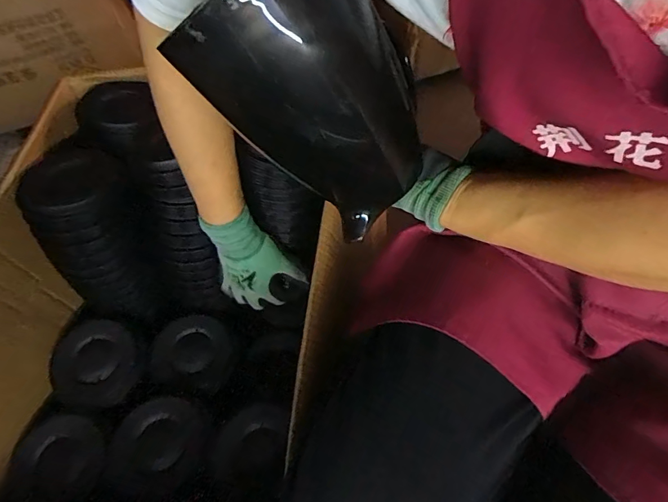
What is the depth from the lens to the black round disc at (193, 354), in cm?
58.9
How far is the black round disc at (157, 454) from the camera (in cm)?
50.3
